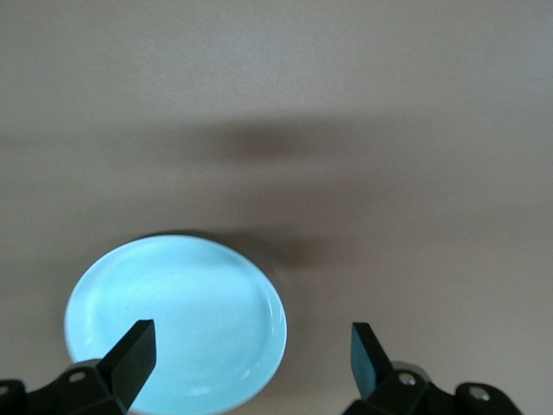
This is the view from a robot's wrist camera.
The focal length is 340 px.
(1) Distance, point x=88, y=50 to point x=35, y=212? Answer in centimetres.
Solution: 13.5
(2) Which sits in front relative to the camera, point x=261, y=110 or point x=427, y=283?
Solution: point x=261, y=110
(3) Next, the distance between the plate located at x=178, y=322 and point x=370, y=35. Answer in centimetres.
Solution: 29.0
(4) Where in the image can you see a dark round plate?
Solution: No dark round plate in view
